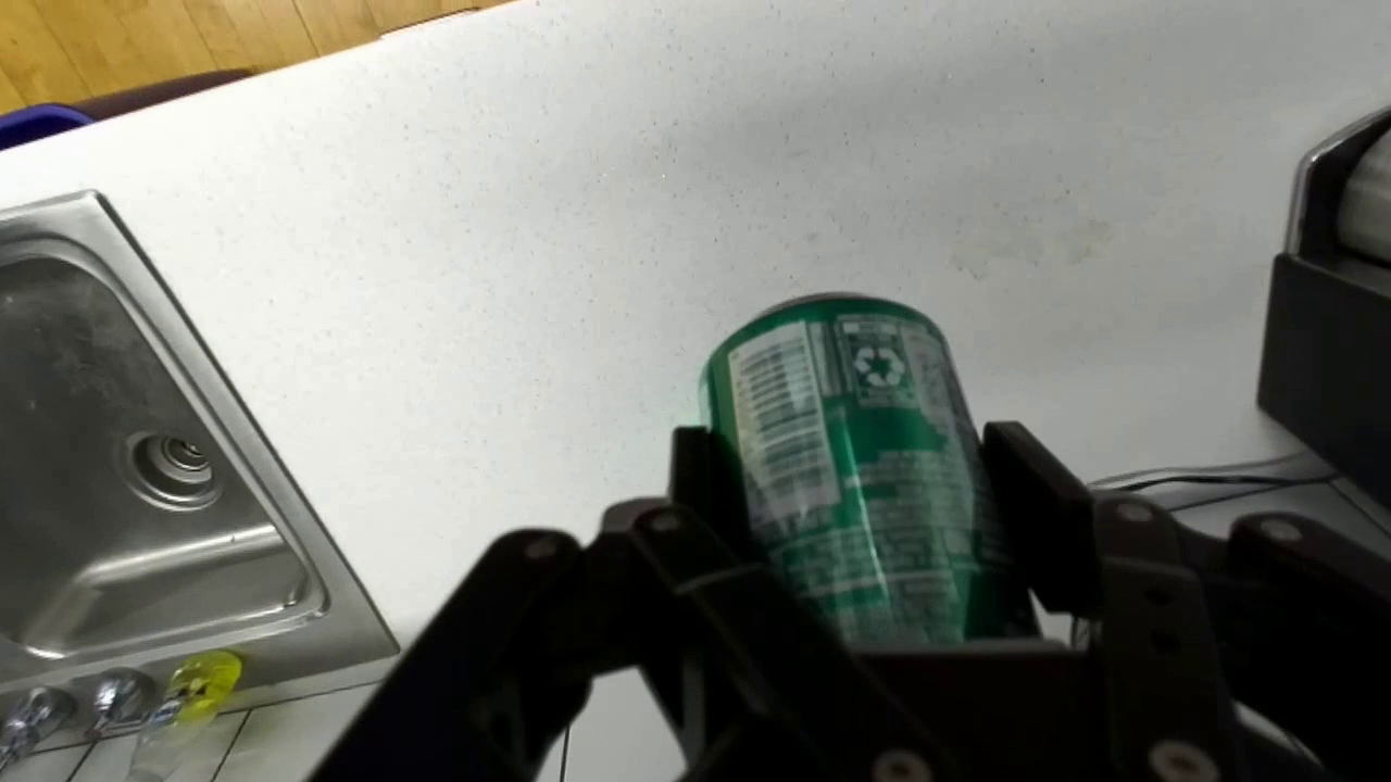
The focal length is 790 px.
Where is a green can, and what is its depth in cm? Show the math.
Pixel: (832, 403)
Endpoints: (749, 522), (978, 446)
Apparent size = √((978 - 749)² + (522 - 446)²) = 241 px
Real size ≈ 4.5 cm
Distance from the camera = focal length × real size / apparent size = 790 × 4.5 / 241 = 14.8 cm
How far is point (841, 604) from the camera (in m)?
0.12
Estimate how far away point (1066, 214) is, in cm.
66.8
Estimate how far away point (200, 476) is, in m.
0.94
